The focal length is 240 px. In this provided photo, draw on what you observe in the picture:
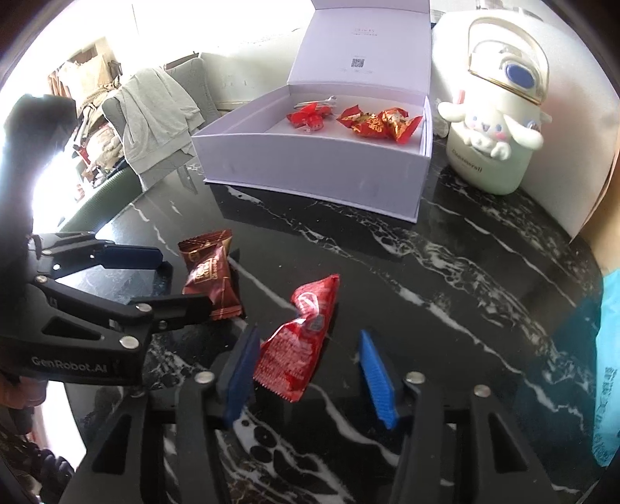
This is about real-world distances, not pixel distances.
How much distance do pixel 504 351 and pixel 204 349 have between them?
192mm

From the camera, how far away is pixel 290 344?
0.394 ft

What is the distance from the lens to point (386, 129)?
0.802 feet

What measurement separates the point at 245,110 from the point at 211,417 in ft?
1.044

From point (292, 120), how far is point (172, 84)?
0.762m

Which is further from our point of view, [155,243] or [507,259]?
[155,243]

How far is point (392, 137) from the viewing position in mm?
248

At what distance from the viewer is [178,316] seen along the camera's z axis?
106 millimetres

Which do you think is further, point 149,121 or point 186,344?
point 149,121

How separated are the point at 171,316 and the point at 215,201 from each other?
0.150 metres

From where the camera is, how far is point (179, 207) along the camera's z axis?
0.731 ft

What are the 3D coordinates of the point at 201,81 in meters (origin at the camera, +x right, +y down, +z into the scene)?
(-0.431, -0.754, 0.666)

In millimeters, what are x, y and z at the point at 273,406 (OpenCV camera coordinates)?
(-19, 73, 111)

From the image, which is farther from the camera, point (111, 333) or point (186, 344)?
point (186, 344)

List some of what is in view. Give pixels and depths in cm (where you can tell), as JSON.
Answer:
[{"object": "white board", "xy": [574, 116]}, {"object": "bright red packet", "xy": [298, 349], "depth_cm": 11.7}, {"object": "white character bottle", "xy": [492, 128]}, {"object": "open lavender box", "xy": [310, 171], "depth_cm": 18.1}, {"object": "dark red candy packet", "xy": [209, 279], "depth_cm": 14.8}]

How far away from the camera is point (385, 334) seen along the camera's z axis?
128 mm

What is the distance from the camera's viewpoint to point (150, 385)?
118mm

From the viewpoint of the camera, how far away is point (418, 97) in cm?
24.7
